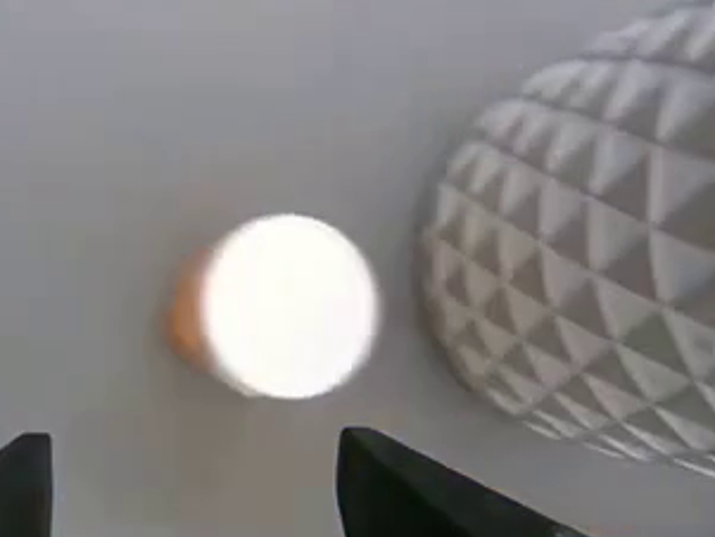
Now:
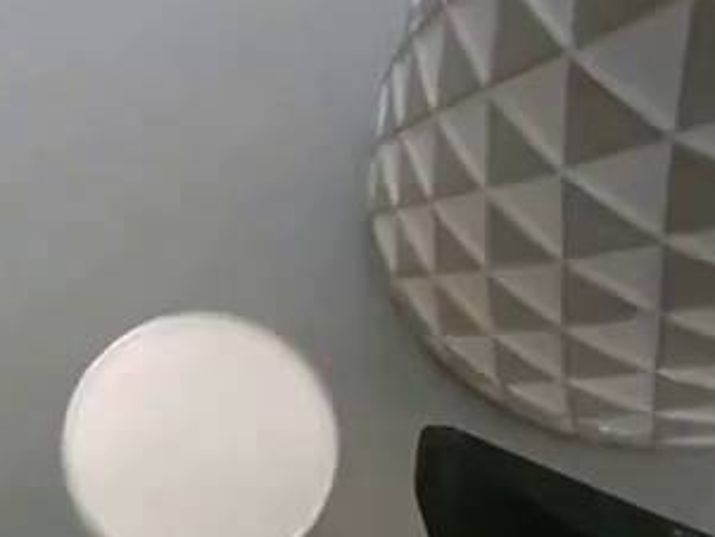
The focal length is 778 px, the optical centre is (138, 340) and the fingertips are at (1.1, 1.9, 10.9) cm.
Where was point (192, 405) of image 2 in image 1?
[296, 283]
